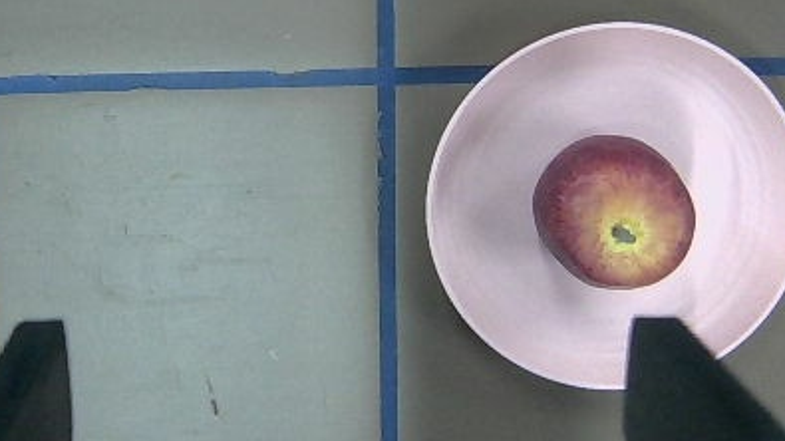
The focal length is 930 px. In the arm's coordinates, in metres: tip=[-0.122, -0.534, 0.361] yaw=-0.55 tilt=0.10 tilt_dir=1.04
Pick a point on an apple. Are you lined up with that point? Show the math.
Apple: pixel (613, 207)
Where the gripper would land: (316, 121)
Error right in the picture ≈ 0.139 m
Error up in the picture ≈ -0.036 m
Picture right, in the arm's axes = (cos(yaw), sin(yaw)) = (cos(-0.55), sin(-0.55)) = (0.853, -0.523)
Picture up, in the arm's axes = (-sin(yaw), cos(yaw)) = (0.523, 0.853)
Move = error right × picture right + error up × picture up = 0.139 × (0.853, -0.523) + (-0.036) × (0.523, 0.853) = (0.100, -0.103) m
Target = tip + move = (-0.122, -0.534) + (0.100, -0.103) = (-0.022, -0.637) m
Distance to move = √(0.100² + (-0.103)²) = 0.144 m
Lined up (within 0.02 m)? 0.144 ≥ 0.02, so no
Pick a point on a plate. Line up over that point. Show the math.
Plate: pixel (656, 84)
Where the gripper would land: (316, 121)
Error right in the picture ≈ 0.181 m
Error up in the picture ≈ 0.019 m
Picture right, in the arm's axes = (cos(yaw), sin(yaw)) = (cos(-0.55), sin(-0.55)) = (0.853, -0.523)
Picture up, in the arm's axes = (-sin(yaw), cos(yaw)) = (0.523, 0.853)
Move = error right × picture right + error up × picture up = 0.181 × (0.853, -0.523) + 0.019 × (0.523, 0.853) = (0.164, -0.078) m
Target = tip + move = (-0.122, -0.534) + (0.164, -0.078) = (0.042, -0.612) m
Distance to move = √(0.164² + (-0.078)²) = 0.182 m
Lined up to begin with (within 0.02 m)? 0.182 ≥ 0.02, so no
